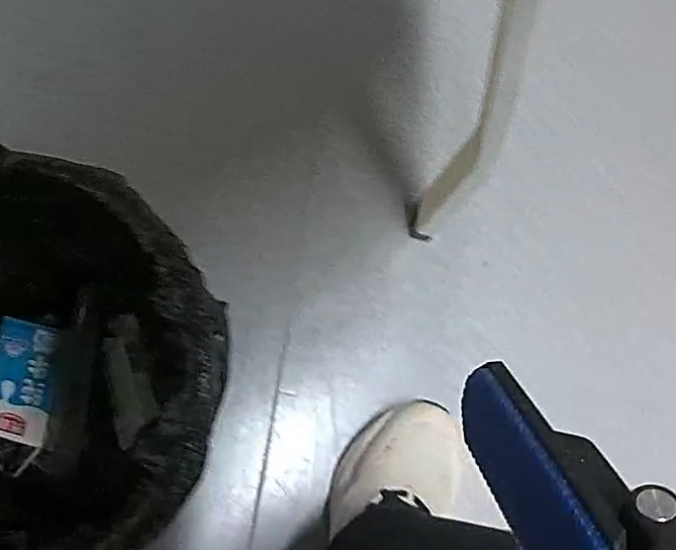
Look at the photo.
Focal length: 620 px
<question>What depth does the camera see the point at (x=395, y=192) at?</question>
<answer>roughly 652 mm</answer>
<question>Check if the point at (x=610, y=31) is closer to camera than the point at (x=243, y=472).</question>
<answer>nope</answer>
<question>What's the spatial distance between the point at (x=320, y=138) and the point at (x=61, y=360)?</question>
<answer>roughly 349 mm</answer>
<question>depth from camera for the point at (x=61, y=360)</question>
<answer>roughly 490 mm</answer>
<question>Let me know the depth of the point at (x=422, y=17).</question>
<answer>roughly 729 mm</answer>
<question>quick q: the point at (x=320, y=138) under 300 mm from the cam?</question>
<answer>nope</answer>
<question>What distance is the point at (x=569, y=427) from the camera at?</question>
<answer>roughly 622 mm</answer>
